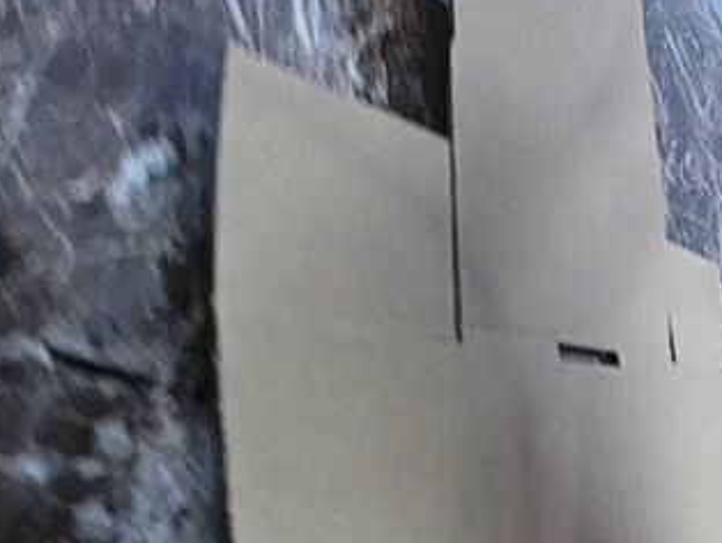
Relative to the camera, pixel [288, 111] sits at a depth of 5.5 inches.
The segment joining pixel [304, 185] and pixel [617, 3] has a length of 7.2 inches.
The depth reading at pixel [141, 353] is 4.1 inches.
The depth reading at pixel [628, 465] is 7.2 inches.
